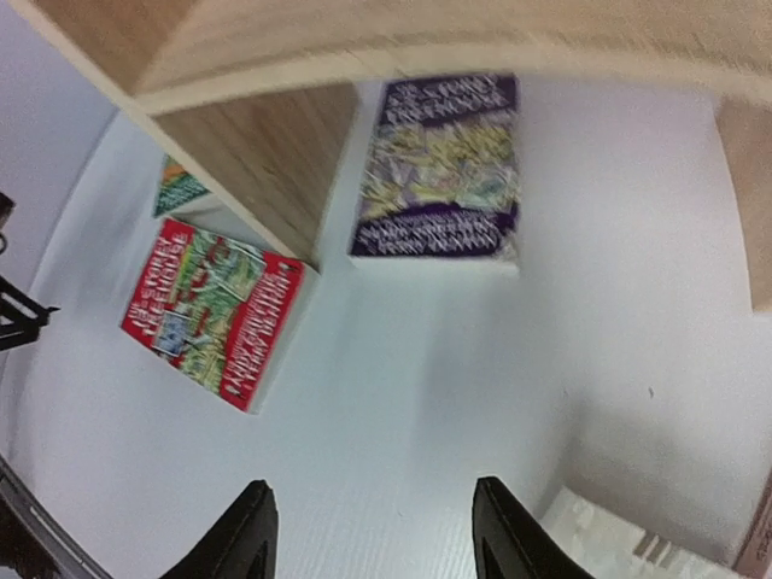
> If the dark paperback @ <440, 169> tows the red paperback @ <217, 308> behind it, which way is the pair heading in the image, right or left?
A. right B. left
A
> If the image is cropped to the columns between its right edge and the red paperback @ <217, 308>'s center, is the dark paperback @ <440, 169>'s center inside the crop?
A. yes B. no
A
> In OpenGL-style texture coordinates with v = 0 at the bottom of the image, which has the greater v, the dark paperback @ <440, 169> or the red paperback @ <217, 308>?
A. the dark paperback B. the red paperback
A
